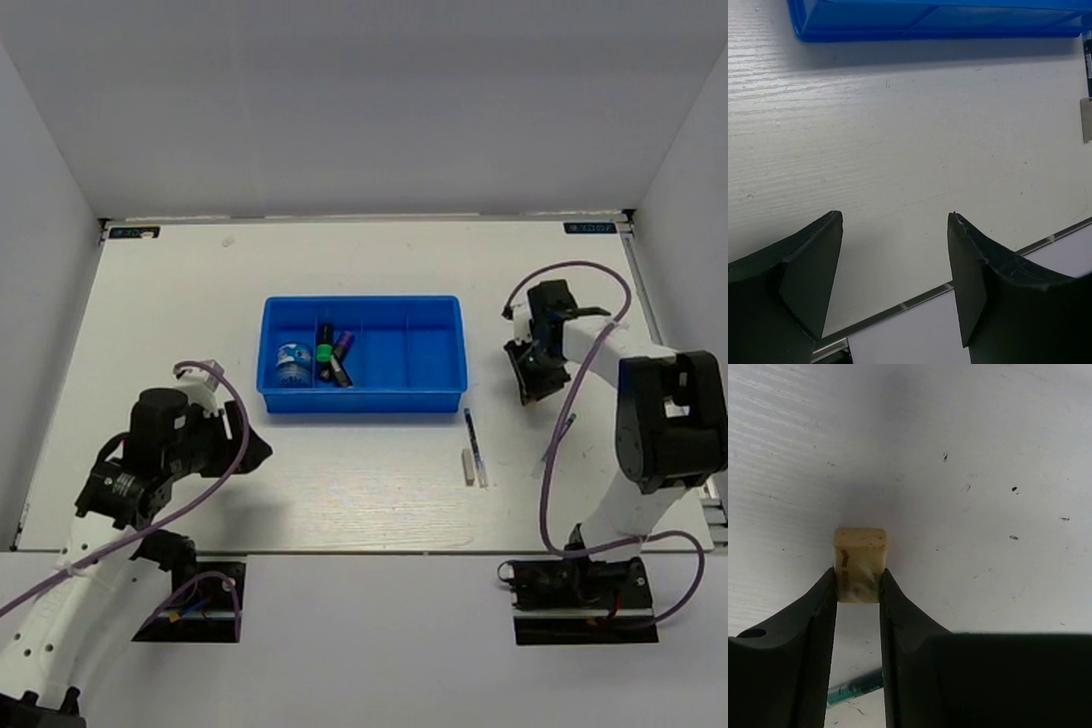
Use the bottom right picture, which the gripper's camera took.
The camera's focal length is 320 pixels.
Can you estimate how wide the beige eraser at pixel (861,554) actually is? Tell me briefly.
Somewhere near 2.2 cm.
